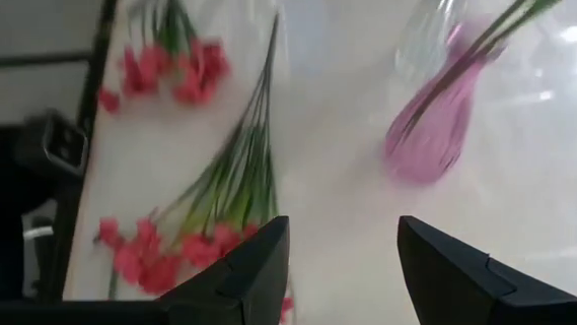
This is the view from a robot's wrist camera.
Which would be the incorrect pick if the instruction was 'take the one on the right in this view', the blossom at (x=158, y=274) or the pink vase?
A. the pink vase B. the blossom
B.
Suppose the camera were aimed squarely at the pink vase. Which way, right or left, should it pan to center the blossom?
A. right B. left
B.
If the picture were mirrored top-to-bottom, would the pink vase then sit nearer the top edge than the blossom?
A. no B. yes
A.
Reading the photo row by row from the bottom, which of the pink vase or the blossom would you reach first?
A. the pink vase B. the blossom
B.
